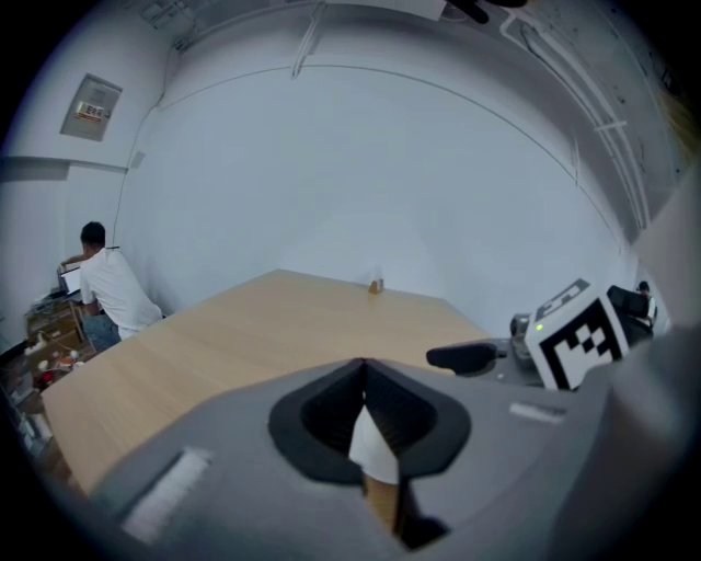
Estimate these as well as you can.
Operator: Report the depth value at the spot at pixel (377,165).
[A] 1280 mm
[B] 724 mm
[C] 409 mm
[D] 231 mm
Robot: [B]
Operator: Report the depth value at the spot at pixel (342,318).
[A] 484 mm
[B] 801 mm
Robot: [A]
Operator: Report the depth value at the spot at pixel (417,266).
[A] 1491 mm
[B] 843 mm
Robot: [B]
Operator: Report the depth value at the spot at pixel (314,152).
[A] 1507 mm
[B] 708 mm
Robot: [B]
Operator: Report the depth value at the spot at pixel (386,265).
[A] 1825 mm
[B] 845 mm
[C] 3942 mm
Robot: [B]
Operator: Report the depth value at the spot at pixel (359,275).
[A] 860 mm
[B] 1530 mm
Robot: [A]
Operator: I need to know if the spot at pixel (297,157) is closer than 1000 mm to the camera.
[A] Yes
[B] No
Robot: [A]
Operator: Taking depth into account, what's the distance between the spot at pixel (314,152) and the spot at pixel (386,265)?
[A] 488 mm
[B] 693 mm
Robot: [B]
